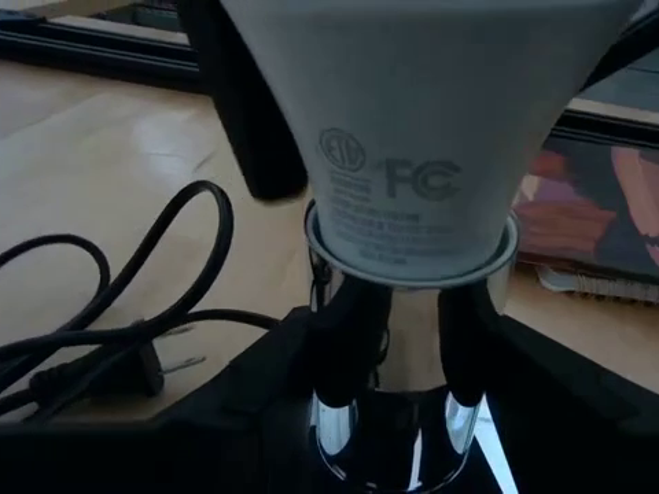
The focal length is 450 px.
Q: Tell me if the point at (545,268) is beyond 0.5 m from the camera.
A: no
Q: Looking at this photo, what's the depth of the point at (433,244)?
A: 0.073 m
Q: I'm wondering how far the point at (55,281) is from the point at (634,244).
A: 0.273 m
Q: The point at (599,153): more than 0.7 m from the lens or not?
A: no
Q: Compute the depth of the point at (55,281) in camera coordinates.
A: 0.200 m
